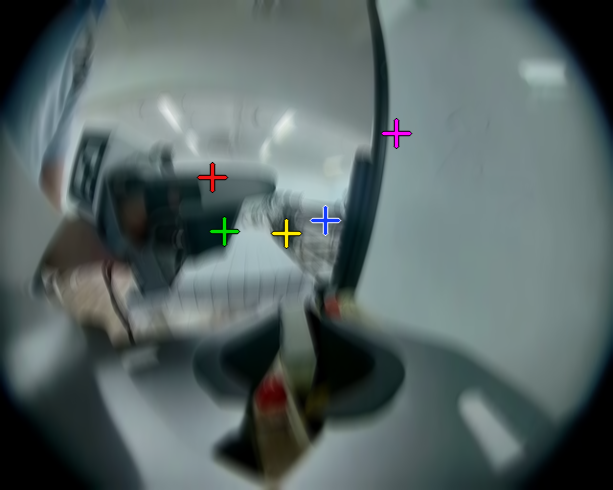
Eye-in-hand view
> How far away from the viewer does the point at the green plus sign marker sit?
0.135 m
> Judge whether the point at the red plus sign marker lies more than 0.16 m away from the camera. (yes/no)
no
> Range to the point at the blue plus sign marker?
0.899 m
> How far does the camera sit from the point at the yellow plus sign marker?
1.559 m
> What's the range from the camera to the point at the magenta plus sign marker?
0.108 m
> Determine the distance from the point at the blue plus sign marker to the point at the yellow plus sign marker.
0.737 m
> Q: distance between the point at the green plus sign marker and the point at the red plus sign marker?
0.061 m
